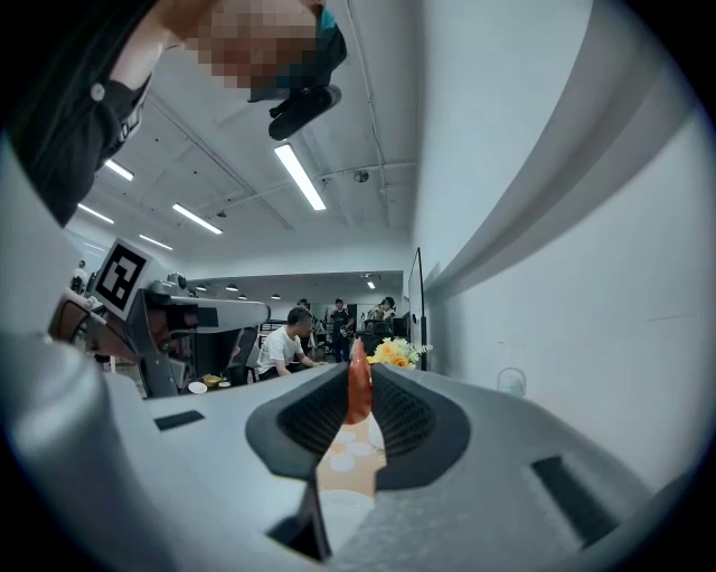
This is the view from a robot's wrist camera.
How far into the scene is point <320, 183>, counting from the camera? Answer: The depth of point <320, 183> is 2.438 m.
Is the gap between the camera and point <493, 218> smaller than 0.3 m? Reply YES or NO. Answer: NO
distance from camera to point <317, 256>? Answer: Looking through the camera, point <317, 256> is about 3.704 m away.
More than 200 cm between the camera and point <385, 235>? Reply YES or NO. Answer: YES
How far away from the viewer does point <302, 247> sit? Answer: Measured from the camera, point <302, 247> is 3.840 m away.
